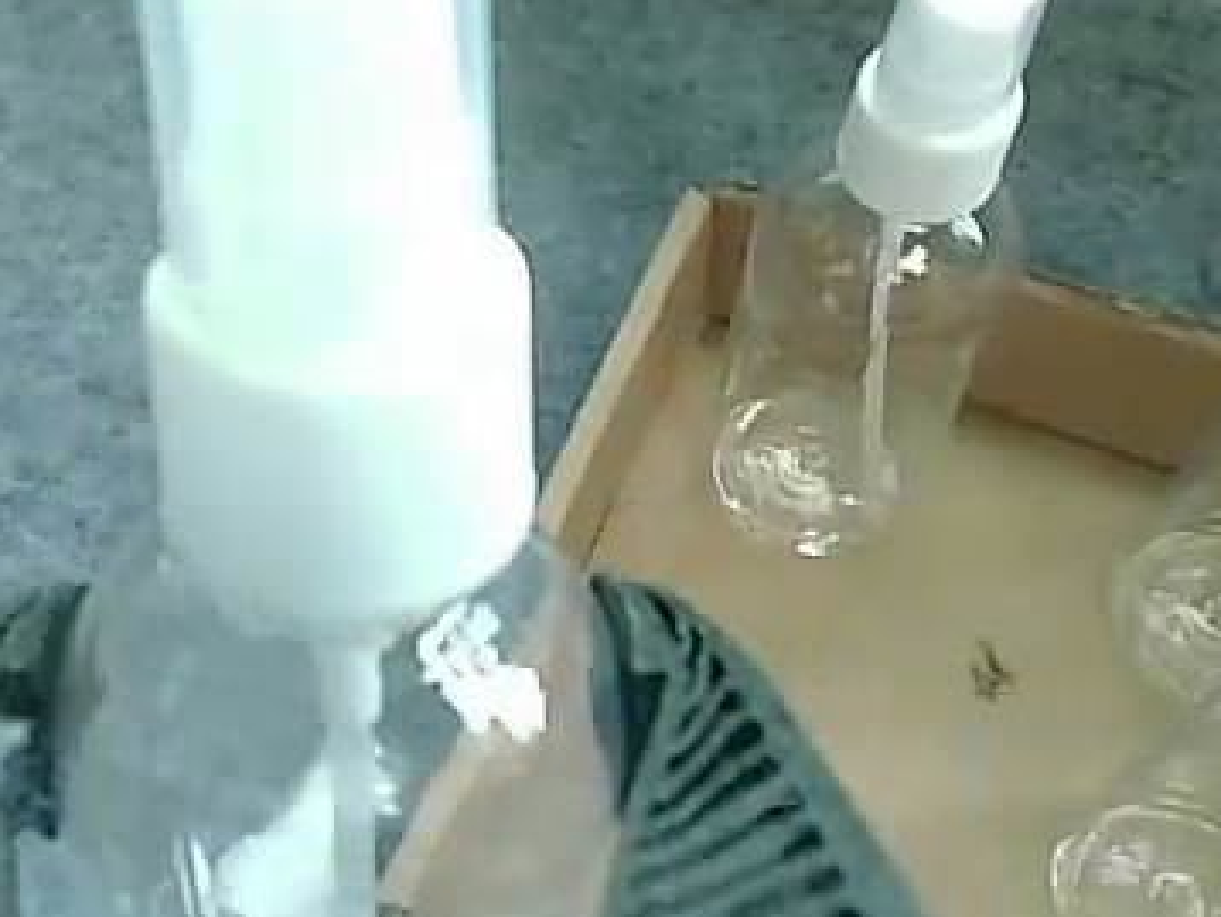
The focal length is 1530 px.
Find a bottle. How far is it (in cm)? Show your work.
Position in the image: (888, 240)
Edge pixels: (784, 182), (1007, 285)
Span in the image = √((1007 - 784)² + (285 - 182)²) = 246 px
Physical span ≈ 3.8 cm
Distance from the camera = focal length · physical span / span in the image = 1530 · 3.8 / 246 = 23.6 cm
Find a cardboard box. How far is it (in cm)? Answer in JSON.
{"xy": [1093, 393], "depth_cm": 29.7}
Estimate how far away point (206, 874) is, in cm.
10.2
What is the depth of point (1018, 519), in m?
0.302
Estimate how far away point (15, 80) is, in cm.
38.5
